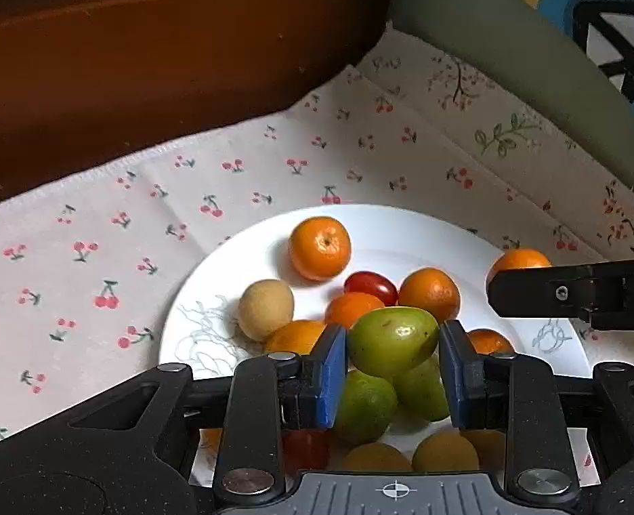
Query: Work out how far the surface at x=452, y=170 is from the camera's viewpoint.
a: 4.1 in
b: 12.6 in
c: 7.2 in
Result: b
Query: Need to know how much deeper the surface at x=197, y=70 is than the surface at x=51, y=405.
a: 5.2 in
b: 2.9 in
Result: a
Query: How far does the surface at x=158, y=358 sit from the surface at x=197, y=70?
a: 4.1 in
b: 8.1 in
Result: b
